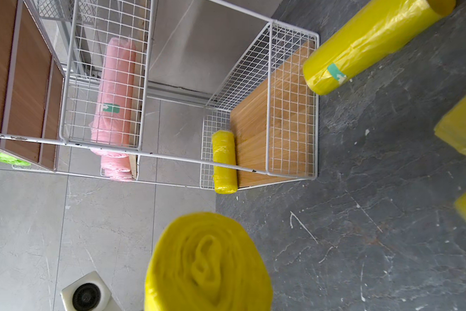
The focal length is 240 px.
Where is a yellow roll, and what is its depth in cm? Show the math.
Location: (208, 242)
Opposite edges: (144, 305), (270, 305)
Size in pixels = 270 - 144 = 126 px
Actual size ≈ 3.7 cm
Depth = focal length × actual size / size in pixels = 240 × 3.7 / 126 = 7.0 cm
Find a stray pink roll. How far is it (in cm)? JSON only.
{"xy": [116, 132], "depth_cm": 25.7}
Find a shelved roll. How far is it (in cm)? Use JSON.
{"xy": [225, 176], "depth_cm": 53.0}
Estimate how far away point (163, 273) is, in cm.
7.1
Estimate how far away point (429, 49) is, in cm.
21.5
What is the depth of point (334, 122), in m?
0.31
